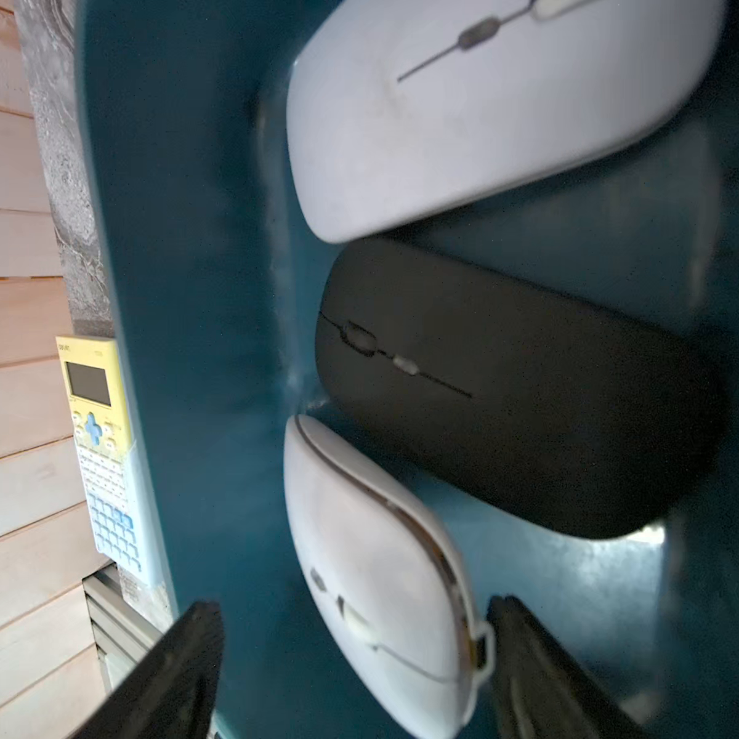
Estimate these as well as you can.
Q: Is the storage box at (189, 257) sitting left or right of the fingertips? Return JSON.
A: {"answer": "left"}
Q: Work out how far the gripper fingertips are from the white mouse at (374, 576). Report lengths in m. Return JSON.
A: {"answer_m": 0.011}
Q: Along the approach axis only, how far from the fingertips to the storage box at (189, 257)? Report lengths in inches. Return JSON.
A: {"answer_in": 3.3}
